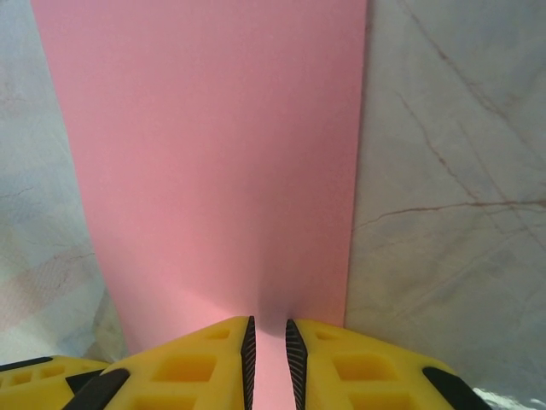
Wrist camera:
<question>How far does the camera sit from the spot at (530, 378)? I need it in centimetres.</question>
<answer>6.5 centimetres</answer>
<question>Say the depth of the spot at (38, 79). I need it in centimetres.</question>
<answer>10.5 centimetres</answer>
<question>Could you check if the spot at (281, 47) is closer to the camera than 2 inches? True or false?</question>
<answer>false</answer>
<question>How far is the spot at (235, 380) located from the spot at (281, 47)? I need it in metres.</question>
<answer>0.063 metres</answer>
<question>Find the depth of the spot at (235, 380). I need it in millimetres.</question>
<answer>61 millimetres</answer>
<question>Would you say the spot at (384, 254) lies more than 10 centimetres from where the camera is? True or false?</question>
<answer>false</answer>
